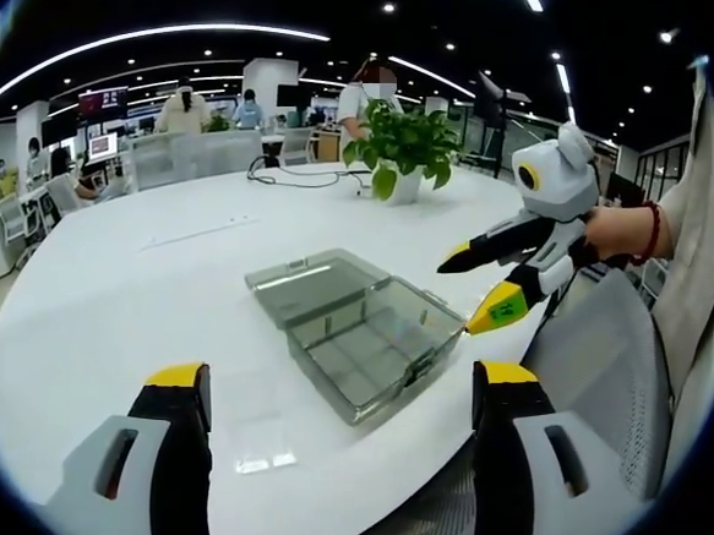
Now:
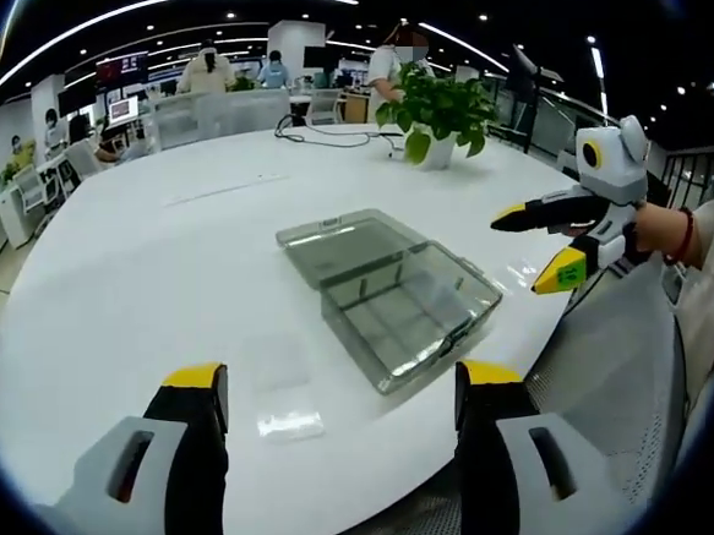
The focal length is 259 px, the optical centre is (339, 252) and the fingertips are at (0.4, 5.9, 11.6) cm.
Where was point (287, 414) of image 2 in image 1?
[260, 446]
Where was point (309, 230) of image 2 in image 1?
[276, 273]
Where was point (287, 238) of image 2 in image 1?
[255, 281]
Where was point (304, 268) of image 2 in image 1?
[271, 309]
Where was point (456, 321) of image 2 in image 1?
[419, 352]
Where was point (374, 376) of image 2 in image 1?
[341, 409]
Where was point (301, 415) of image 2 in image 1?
[274, 447]
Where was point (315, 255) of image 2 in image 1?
[281, 296]
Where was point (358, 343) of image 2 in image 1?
[324, 380]
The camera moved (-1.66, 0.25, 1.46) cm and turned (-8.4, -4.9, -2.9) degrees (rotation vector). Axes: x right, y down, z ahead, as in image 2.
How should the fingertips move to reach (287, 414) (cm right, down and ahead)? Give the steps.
Match in image 1: (260, 446)
Lens distortion: too large to triangulate
Estimated depth ≈ 17.8 cm
Right of the camera ≈ -4.2 cm
Down from the camera ≈ 13.2 cm
From the fingertips = (right, down, depth) − fingertips = (-4.2, 13.2, 17.8) − (0.4, 5.9, 11.6) = (-4.6, 7.3, 6.2) cm
Between the fingers? no
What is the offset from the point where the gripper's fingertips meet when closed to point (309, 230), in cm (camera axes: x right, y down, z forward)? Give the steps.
Match in image 1: (276, 273)
Lens distortion: too large to triangulate
Estimated depth ≈ 34.4 cm
Right of the camera = (x − centre x) × depth ÷ focal length = (309 − 339) × 34.4 ÷ 259 = -4.0 cm
Down from the camera = (y − centre y) × depth ÷ focal length = (230 − 252) × 34.4 ÷ 259 = -2.9 cm
From the fingertips = (right, down, depth) − fingertips = (-4.0, -2.9, 34.4) − (0.4, 5.9, 11.6) = (-4.4, -8.8, 22.8) cm
Between the fingers? no
